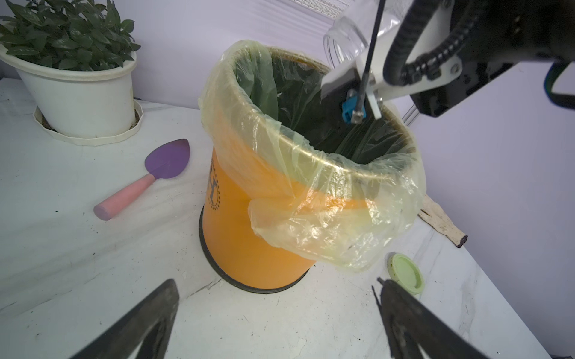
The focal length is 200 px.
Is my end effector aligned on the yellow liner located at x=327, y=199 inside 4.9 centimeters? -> Yep.
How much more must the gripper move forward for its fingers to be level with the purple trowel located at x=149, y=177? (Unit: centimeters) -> It's 26.3 centimeters.
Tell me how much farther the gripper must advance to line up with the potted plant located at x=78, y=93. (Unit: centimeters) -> About 26.7 centimeters.
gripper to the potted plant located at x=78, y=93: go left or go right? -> Left for the potted plant located at x=78, y=93.
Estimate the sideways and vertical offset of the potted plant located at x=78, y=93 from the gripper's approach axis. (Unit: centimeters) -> It's 31.3 centimeters left and 5.6 centimeters up in the gripper's frame.
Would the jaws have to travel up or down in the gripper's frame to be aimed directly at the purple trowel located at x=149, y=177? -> Move the gripper down.
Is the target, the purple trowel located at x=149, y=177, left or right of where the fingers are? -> For the purple trowel located at x=149, y=177, it's left.
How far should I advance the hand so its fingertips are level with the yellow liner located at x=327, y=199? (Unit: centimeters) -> 6.0 centimeters forward.
